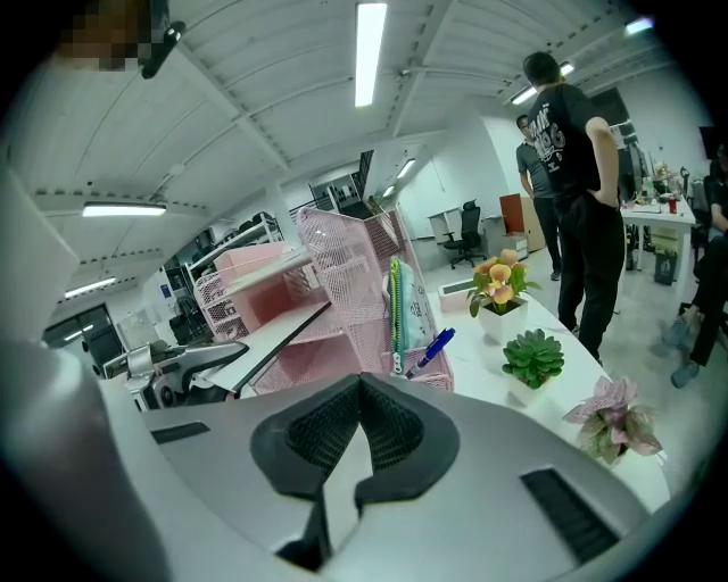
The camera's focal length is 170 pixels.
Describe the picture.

A gripper faces a white desk with a pink mesh organizer and small potted plants, while people stand and sit in the office behind it.

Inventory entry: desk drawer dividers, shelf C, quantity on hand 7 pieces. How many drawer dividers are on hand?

7 pieces

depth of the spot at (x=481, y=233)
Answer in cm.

266 cm

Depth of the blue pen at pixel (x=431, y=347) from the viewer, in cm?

21 cm

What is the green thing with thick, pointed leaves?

It is a succulent-like plant in a white pot.

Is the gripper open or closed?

It looks closed

